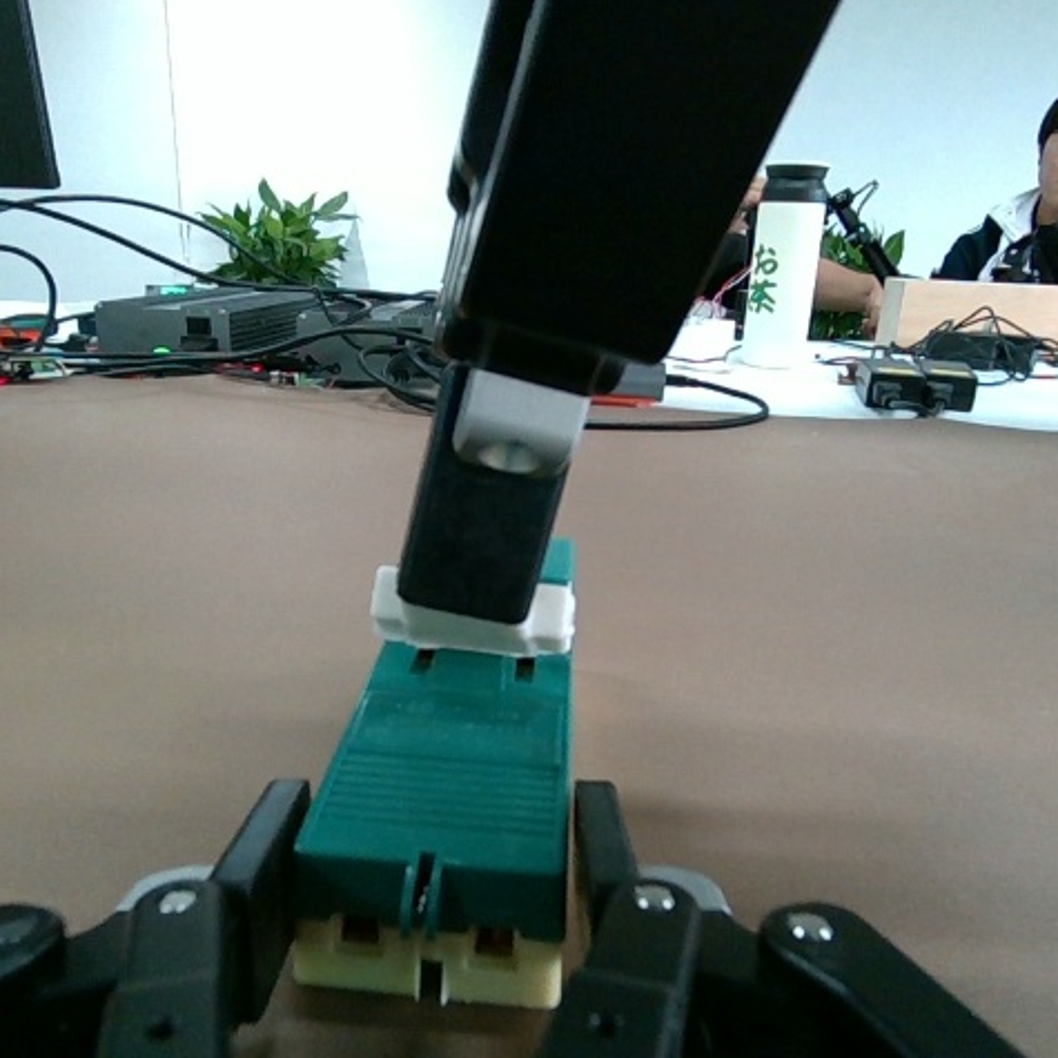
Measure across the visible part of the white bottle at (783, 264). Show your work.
Physical span ≈ 6.8 cm
Endpoints: (751, 259), (815, 269)
Apparent span = √((815 − 751)² + (269 − 259)²) = 65 px
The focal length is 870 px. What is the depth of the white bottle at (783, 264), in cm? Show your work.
Distance from the camera = focal length × physical span ÷ apparent span = 870 × 6.8 ÷ 65 = 91.0 cm
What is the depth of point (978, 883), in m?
0.18
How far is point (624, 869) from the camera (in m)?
0.13
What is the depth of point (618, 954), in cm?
10.2
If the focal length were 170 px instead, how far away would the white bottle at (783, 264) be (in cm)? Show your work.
Distance from the camera = focal length × physical span ÷ apparent span = 170 × 6.8 ÷ 65 = 17.8 cm
